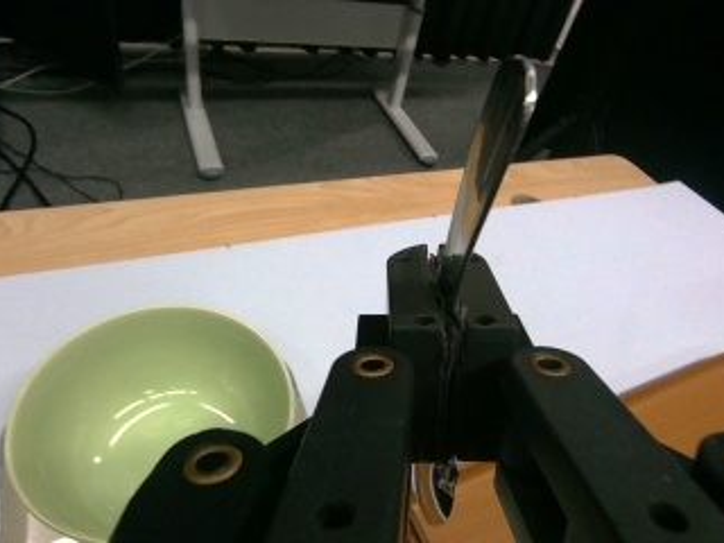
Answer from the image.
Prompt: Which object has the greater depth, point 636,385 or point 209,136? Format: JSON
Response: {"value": "point 209,136"}

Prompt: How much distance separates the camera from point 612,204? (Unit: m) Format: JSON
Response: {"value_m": 0.57}

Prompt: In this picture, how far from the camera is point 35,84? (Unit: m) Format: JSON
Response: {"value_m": 1.61}

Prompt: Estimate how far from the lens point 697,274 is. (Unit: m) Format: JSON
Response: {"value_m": 0.50}

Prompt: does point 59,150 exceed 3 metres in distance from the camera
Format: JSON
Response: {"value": false}

